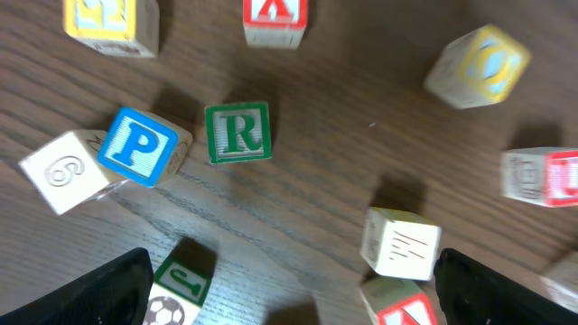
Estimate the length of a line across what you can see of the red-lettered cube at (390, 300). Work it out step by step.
True size ≈ 3.6 cm
Endpoints: (363, 300), (429, 300)
Apparent size = 429 − 363 = 66 px
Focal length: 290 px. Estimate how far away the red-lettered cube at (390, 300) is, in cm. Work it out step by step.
Distance from the camera = focal length × true size / apparent size = 290 × 3.6 / 66 = 15.8 cm
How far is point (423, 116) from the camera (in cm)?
17.9
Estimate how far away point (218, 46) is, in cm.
16.6
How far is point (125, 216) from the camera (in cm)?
16.9
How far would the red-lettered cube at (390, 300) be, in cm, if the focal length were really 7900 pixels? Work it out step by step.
Distance from the camera = focal length × true size / apparent size = 7900 × 3.6 / 66 = 430.9 cm
